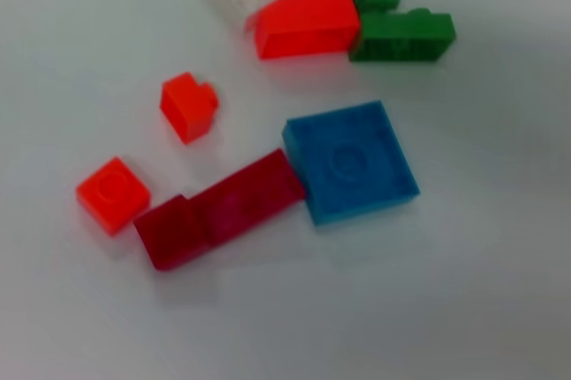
> Which way should a wrist camera swing, left or right, to re-center its view from the dark red block at (171, 233) to the blue block at (345, 155)?
right
> Suppose the dark red block at (171, 233) is rotated so it points at the blue block at (345, 155). Does it then point right or left in the camera's view?
right
> Should a claim that the blue block at (345, 155) takes up more space than the dark red block at (171, 233) be corrected?
no
